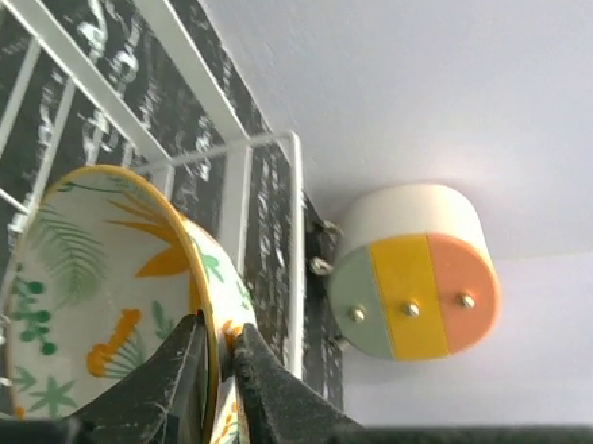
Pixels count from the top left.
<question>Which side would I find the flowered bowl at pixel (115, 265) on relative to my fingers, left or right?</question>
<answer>left</answer>
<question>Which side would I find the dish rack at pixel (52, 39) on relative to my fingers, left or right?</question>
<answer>left</answer>
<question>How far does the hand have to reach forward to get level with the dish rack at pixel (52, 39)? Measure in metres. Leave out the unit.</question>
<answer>0.163</answer>
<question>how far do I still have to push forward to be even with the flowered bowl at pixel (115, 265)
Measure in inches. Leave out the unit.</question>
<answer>2.1</answer>
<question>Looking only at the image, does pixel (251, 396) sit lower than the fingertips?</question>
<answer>yes</answer>
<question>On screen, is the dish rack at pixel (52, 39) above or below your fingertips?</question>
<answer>above</answer>
